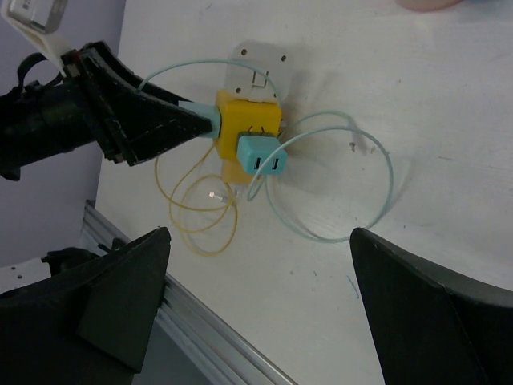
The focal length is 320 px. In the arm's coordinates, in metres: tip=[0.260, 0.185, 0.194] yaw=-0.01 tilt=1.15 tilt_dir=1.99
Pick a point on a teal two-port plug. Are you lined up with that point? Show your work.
Teal two-port plug: at (255, 148)
Where the gripper would land if lowered vertically: (399, 232)
Offset right in the image ~ -0.098 m
Offset up in the image ~ 0.077 m
Image right, in the arm's axes = (cos(yaw), sin(yaw)) = (cos(-0.01), sin(-0.01)) = (1.000, -0.010)
Image up, in the arm's axes = (-sin(yaw), cos(yaw)) = (0.010, 1.000)
Move = offset right * image right + offset up * image up = -0.098 * (1.000, -0.010) + 0.077 * (0.010, 1.000) = (-0.097, 0.078) m
Target = tip + move = (0.260, 0.185) + (-0.097, 0.078) = (0.163, 0.263) m
Length of the move = sqrt((-0.097)**2 + 0.078**2) = 0.124 m
Lined up (within 0.02 m)? 0.124 >= 0.02, so no
